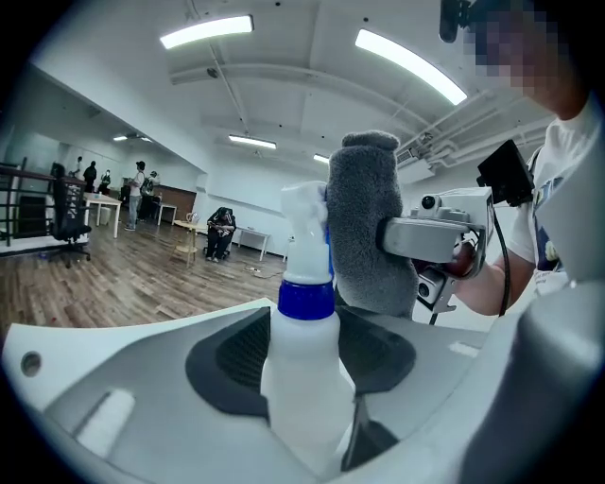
Prompt: does the surface at (198, 269) sit closer to the lens than the surface at (190, 285) does
A) Yes
B) No
Response: B

Prompt: Tell me whether the surface at (405, 186) is closer to the camera than the surface at (355, 122).
A) Yes
B) No
Response: B

Prompt: Is the surface at (277, 278) or the surface at (285, 227) the nearer one?
A) the surface at (285, 227)
B) the surface at (277, 278)
Response: B

